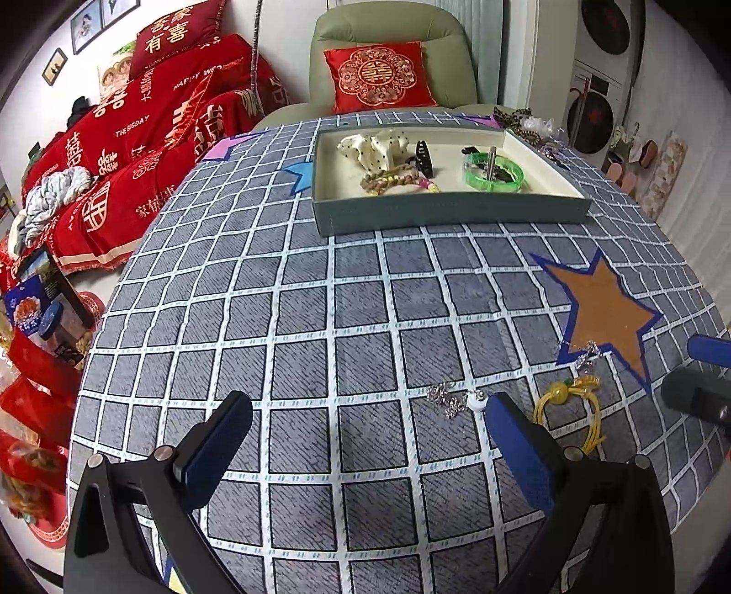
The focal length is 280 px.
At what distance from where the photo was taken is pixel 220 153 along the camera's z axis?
41.9 centimetres

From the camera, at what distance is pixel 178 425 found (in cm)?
14.0

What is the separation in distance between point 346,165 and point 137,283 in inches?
10.90

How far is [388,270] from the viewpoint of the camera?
0.676 ft

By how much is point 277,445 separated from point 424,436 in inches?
3.10

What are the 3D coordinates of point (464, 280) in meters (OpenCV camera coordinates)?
(0.070, -0.024, 0.196)

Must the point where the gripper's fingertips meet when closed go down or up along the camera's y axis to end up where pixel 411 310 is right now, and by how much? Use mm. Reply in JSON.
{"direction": "up", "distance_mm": 36}

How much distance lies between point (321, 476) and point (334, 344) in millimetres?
79

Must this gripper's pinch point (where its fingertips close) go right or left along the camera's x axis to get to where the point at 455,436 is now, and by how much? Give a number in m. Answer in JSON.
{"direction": "right", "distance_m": 0.046}

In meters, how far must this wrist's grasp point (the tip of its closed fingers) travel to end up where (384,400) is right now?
0.025

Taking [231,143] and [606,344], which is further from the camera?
[231,143]

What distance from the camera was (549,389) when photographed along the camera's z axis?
140 mm

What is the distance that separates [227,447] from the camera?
8.2cm

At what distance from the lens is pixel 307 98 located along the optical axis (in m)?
1.324

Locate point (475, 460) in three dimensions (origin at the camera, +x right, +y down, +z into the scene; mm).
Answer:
(56, 77, 125)

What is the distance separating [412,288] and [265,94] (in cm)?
149.0

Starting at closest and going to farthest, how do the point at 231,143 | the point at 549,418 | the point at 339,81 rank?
the point at 549,418
the point at 231,143
the point at 339,81

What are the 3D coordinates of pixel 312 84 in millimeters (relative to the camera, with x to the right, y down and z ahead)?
(-263, -1062, 973)

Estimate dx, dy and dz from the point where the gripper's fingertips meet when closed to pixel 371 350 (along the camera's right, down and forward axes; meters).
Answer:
(0.002, -0.012, 0.037)

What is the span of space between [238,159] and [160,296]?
0.292m

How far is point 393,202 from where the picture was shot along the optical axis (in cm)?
21.1

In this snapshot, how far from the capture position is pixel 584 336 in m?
0.162

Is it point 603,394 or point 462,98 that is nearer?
point 603,394

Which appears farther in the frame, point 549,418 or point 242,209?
point 242,209

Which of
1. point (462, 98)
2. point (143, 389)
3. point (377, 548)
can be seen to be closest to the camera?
point (377, 548)

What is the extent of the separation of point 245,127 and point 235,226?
0.813 meters

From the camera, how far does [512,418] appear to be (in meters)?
0.086
